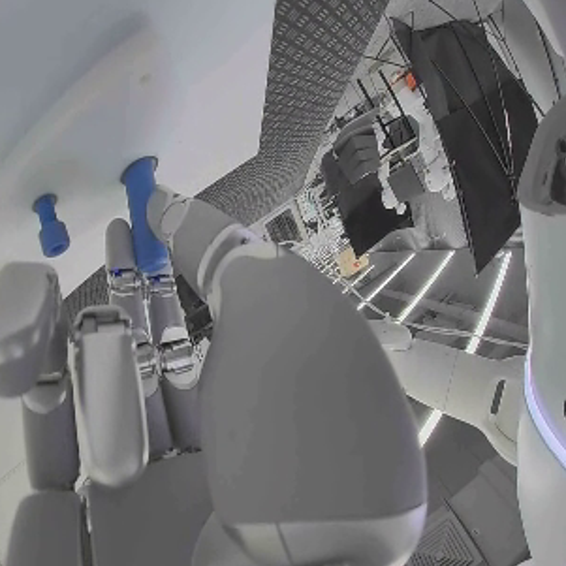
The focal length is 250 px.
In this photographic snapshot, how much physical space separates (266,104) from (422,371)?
437 mm

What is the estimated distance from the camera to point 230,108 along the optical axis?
0.12m

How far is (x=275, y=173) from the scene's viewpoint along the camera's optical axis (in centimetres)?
32.0

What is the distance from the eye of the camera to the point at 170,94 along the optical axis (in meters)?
0.08

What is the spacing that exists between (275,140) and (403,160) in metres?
2.61

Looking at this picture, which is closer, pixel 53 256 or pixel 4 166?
pixel 4 166

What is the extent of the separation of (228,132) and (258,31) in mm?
66

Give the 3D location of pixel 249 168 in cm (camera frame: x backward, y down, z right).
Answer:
(-24.3, -9.2, -3.1)

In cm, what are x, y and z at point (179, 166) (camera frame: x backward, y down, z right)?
(-13.8, -5.8, -6.0)

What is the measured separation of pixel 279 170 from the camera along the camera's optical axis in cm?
31.3

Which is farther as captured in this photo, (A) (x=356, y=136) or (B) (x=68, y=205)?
(A) (x=356, y=136)

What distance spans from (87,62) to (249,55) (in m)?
0.07

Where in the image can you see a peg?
(140, 213)

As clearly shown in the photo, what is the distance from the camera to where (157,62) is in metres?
0.07

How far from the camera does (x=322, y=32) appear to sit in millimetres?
118

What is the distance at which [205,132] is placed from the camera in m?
0.13

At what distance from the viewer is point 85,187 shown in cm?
8.7

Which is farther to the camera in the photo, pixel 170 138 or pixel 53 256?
pixel 170 138
